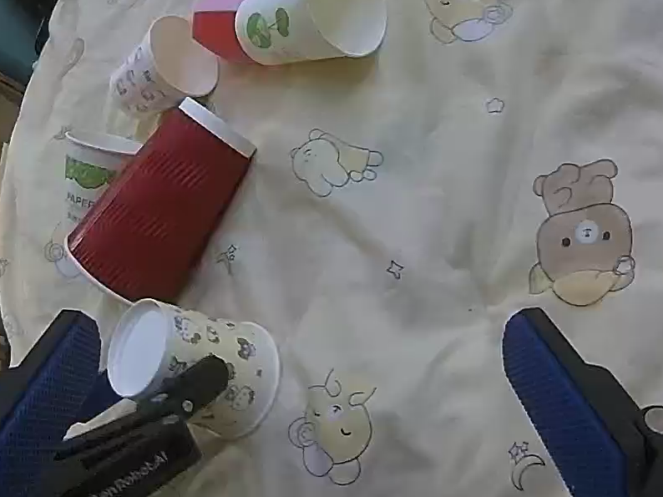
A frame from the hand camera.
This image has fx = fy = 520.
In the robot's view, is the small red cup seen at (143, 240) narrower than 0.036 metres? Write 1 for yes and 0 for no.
0

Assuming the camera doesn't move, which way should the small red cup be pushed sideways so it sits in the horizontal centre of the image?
right

